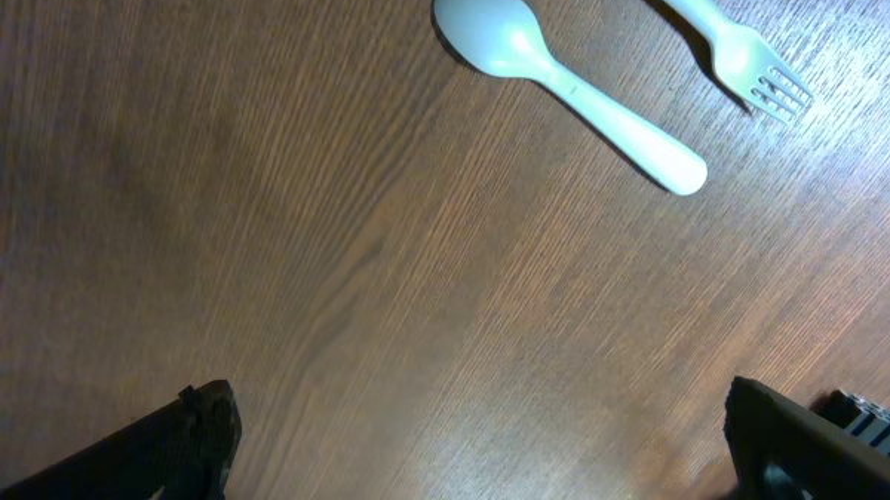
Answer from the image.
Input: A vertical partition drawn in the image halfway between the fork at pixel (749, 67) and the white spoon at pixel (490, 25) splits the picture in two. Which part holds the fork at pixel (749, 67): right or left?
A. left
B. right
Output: B. right
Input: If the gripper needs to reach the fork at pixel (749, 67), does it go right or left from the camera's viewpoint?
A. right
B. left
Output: A. right
